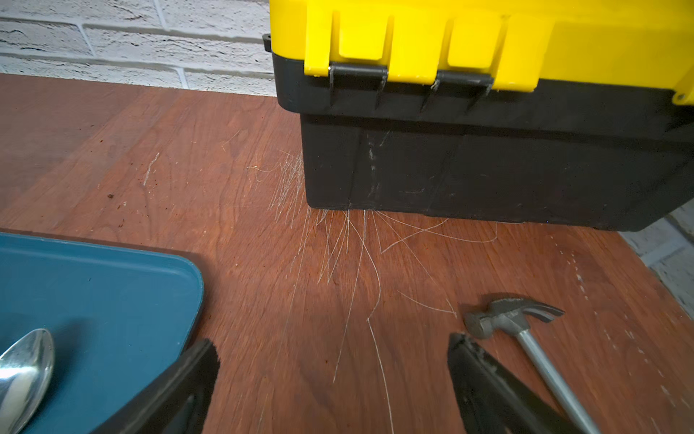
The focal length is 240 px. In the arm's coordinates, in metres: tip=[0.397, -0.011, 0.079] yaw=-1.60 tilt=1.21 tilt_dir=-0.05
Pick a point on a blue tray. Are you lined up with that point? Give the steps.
Blue tray: pixel (114, 300)
Going straight down, the gripper lands at: (330, 386)
Gap right in the image ≈ -0.150 m
Gap up in the image ≈ 0.044 m
Image right, in the arm's axes = (cos(yaw), sin(yaw)) = (cos(-1.60), sin(-1.60)) = (-0.029, -1.000)
Image up, in the arm's axes = (-sin(yaw), cos(yaw)) = (1.000, -0.029)
Move = gap right × image right + gap up × image up = -0.150 × (-0.029, -1.000) + 0.044 × (1.000, -0.029) = (0.048, 0.149) m
Goal = tip + move = (0.397, -0.011) + (0.048, 0.149) = (0.445, 0.138) m
Length of the move = √(0.048² + 0.149²) = 0.157 m
Lined up (within 0.02 m)? 0.157 ≥ 0.02, so no
